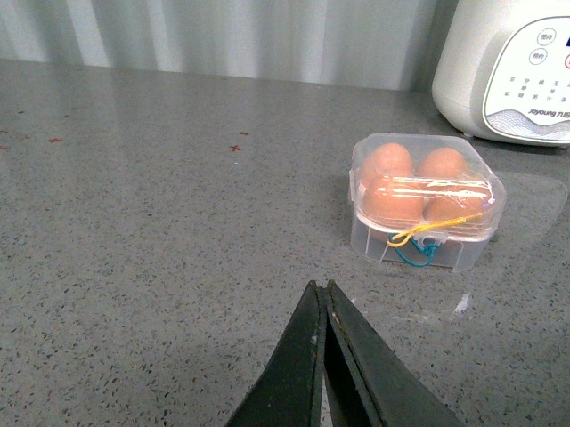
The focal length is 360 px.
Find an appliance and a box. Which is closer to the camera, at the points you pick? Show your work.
Appliance: pixel (501, 86), depth ~ 40.6 cm
Box: pixel (428, 200), depth ~ 24.1 cm
Comparison: 24.1 < 40.6
Closer: box
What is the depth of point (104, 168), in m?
0.356
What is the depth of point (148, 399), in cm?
16.9
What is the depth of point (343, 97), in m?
0.625
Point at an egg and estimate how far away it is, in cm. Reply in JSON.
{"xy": [390, 159], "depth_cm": 27.3}
